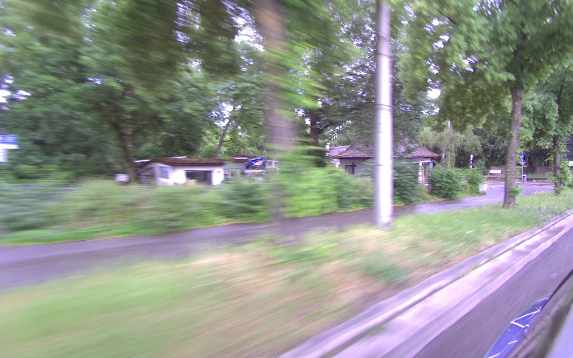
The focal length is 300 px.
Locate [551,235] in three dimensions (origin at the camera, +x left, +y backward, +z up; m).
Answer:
(-6.07, -6.69, -1.31)

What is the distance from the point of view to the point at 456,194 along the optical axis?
16.6m

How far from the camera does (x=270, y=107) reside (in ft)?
12.6

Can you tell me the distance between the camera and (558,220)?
8930 mm

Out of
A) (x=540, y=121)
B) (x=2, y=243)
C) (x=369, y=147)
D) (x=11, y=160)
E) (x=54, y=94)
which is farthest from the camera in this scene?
(x=369, y=147)

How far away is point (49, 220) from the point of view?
241 inches

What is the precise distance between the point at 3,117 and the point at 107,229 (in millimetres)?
18420

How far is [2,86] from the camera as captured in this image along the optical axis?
18.5 meters

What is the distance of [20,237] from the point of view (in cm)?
541

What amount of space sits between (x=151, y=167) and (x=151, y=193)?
15123 millimetres

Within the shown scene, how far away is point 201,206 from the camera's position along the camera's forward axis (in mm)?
7603

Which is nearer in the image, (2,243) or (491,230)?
(2,243)

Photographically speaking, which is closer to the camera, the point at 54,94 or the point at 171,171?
the point at 54,94

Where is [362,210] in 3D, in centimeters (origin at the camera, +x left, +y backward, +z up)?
(-293, -1089, -122)

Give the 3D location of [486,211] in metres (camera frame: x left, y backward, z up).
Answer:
(-6.52, -9.50, -1.12)

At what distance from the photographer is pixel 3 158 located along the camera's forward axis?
15.4 metres

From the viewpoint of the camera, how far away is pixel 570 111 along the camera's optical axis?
57.4ft

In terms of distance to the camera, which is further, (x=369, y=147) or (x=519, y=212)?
(x=369, y=147)

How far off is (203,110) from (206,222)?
11.3 m

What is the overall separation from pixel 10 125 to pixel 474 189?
2990 cm

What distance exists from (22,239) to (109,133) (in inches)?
690

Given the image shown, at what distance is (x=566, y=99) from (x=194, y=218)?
841 inches

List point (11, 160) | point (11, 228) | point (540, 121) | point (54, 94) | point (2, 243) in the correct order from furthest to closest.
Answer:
point (540, 121) > point (11, 160) > point (54, 94) > point (11, 228) > point (2, 243)
